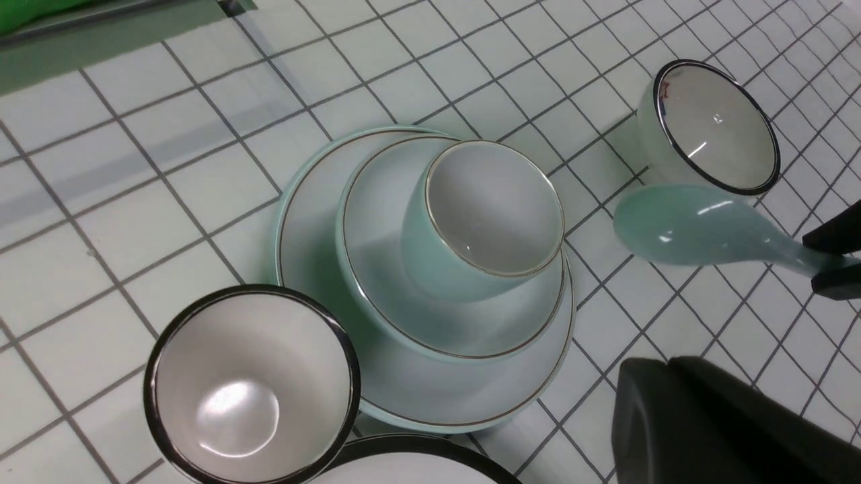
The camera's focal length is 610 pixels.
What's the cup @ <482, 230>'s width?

approximately 0.076 m

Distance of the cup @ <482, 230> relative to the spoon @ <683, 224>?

approximately 0.107 m

